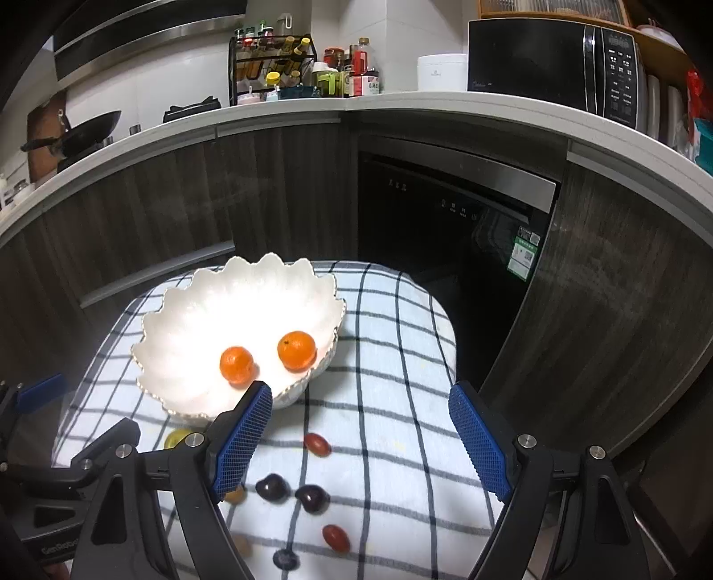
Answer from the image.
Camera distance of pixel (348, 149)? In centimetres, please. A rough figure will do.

~74 centimetres

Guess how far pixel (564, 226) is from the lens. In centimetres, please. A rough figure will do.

~30 centimetres

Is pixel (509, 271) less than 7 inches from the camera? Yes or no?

No

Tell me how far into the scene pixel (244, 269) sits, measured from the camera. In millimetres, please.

~408 millimetres

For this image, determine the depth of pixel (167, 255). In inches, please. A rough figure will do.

~25 inches

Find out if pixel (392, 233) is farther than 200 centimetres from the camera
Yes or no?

No

